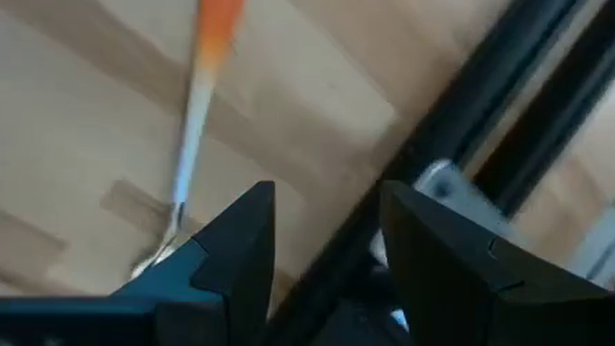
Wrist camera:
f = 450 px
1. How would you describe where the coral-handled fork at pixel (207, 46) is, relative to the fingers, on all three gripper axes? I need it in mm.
42mm left, 26mm up, 63mm forward
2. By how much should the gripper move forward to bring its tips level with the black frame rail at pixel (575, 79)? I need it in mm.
118mm
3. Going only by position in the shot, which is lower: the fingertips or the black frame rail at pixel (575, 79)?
the fingertips
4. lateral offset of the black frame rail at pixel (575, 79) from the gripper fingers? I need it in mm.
126mm right
